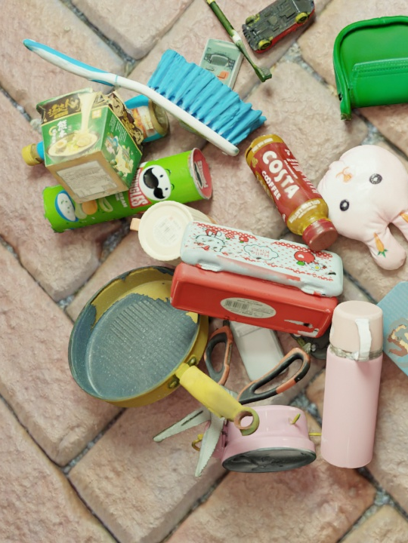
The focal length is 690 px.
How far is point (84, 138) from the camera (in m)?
0.85
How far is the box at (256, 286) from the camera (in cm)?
85.3
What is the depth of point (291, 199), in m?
0.86
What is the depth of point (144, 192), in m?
0.94
